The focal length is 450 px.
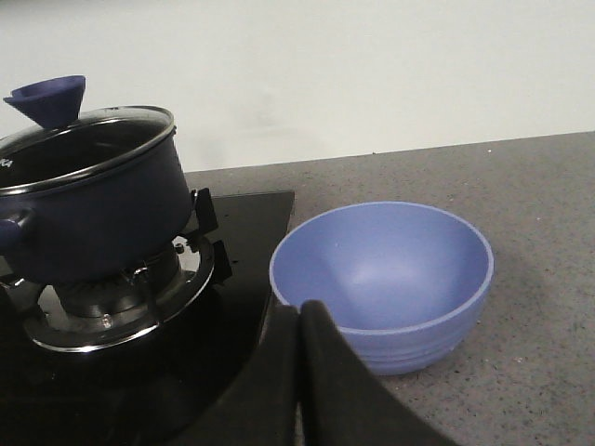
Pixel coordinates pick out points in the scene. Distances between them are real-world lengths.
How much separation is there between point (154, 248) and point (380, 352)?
20.3cm

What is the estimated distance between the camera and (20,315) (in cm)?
41.7

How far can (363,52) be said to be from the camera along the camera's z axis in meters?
0.588

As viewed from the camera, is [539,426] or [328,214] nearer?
[539,426]

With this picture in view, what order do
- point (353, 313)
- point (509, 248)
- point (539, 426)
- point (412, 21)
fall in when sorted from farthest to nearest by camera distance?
point (412, 21), point (509, 248), point (353, 313), point (539, 426)

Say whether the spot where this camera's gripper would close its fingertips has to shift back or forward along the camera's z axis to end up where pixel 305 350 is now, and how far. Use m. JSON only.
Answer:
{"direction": "back", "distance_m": 0.026}

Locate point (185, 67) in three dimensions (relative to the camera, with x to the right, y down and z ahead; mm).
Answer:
(-152, -192, 602)

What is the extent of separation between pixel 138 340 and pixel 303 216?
22.5 cm

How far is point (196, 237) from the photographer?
1.586 feet

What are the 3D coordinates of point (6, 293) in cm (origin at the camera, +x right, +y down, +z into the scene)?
(-29.3, 7.9, 45.7)

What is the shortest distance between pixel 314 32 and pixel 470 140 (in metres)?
0.265

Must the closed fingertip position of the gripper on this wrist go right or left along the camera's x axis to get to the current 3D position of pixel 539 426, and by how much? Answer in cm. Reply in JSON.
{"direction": "right", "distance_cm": 13.9}

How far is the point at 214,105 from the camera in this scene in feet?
2.058

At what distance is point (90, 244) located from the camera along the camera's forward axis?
338 mm

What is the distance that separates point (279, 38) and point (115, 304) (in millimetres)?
378

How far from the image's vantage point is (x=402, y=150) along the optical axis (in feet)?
2.141

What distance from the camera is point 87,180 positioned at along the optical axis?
315 mm

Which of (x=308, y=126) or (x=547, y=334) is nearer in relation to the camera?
(x=547, y=334)

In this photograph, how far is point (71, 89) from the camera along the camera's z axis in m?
0.371

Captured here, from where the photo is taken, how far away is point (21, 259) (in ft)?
1.130

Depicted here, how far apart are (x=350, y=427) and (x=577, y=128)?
69.6cm

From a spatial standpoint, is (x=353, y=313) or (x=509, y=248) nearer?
(x=353, y=313)

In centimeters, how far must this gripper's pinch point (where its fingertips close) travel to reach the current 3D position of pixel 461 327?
17.8

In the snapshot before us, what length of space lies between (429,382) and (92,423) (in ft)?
0.749

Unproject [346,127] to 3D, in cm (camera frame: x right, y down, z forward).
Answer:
(6.3, -12.1, 64.0)

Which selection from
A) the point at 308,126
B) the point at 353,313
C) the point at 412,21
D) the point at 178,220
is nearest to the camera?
the point at 353,313

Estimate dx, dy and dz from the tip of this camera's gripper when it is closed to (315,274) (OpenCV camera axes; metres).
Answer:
(0.011, 0.018, 0.251)
